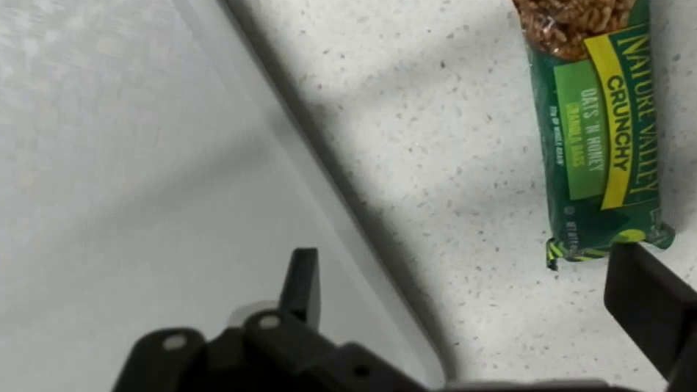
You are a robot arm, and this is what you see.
The distance between the lens and the surface at <553, 3> is 182 millimetres.
From the viewpoint of this photo, the surface at <628, 249> is 146 millimetres away.
A straight line from the surface at <112, 67> to the surface at <348, 280> would be 135 millimetres long.
The direct distance between the surface at <553, 3> and the surface at <628, 249> works out to 89 millimetres.
The range from the camera to the surface at <689, 357> is 89 millimetres.
The estimated distance from the surface at <481, 263> to the surface at <117, 113> is 171 millimetres.
Looking through the camera, the surface at <348, 280> is about 251 millimetres away.
Measured from the camera, the surface at <112, 67> is 219 millimetres away.
